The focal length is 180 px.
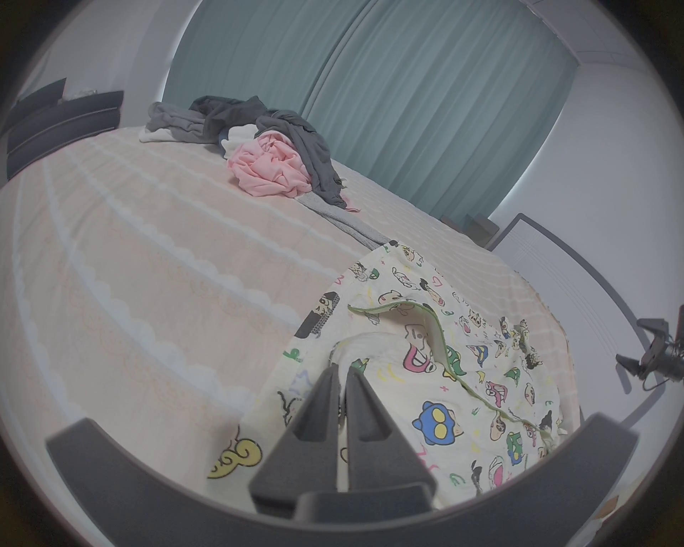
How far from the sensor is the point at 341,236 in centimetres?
31.1

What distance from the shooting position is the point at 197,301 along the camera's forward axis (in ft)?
0.404

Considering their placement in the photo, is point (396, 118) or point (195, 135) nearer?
point (195, 135)

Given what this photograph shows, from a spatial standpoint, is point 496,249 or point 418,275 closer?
point 418,275

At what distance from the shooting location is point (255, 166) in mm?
268

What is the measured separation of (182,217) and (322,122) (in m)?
1.379

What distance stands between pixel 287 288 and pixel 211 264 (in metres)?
0.078

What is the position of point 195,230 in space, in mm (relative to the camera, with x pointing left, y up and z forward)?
(163, 48, 169)

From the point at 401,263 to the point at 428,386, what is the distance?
0.222m

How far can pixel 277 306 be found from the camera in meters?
0.158

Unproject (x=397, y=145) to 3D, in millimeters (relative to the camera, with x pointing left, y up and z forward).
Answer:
(-409, 925, 1139)

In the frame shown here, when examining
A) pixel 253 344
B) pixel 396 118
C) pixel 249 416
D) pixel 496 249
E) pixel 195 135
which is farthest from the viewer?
pixel 496 249

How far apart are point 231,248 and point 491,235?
5.545ft

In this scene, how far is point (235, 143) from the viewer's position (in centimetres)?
31.6

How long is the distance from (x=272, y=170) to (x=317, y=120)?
1.228 m

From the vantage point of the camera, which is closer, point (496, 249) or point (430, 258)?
point (430, 258)

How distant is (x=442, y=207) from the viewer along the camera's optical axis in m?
1.421

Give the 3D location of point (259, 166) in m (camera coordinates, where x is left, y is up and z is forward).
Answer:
(0.139, 0.182, 0.271)

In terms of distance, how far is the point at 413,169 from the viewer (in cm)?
122.7

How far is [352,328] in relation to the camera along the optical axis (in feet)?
0.585

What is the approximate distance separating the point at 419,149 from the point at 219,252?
148.4 centimetres

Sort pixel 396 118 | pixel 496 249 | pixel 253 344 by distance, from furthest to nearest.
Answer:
pixel 496 249, pixel 396 118, pixel 253 344

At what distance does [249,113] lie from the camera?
309 millimetres
